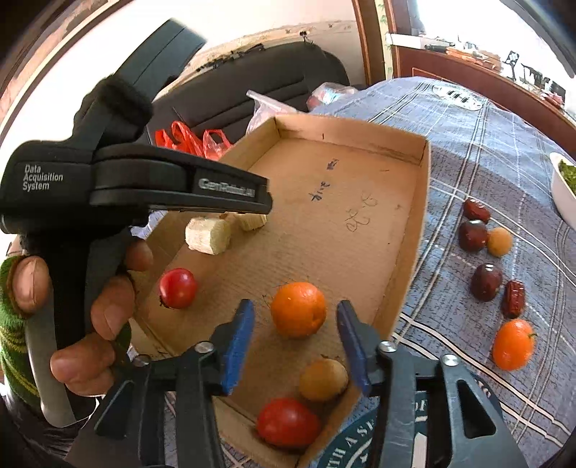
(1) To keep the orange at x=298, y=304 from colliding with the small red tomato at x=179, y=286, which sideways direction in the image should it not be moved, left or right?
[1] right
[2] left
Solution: [2]
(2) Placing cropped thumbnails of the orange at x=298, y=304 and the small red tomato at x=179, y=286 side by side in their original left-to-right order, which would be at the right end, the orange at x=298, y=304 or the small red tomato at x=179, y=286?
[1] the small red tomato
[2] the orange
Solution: [2]
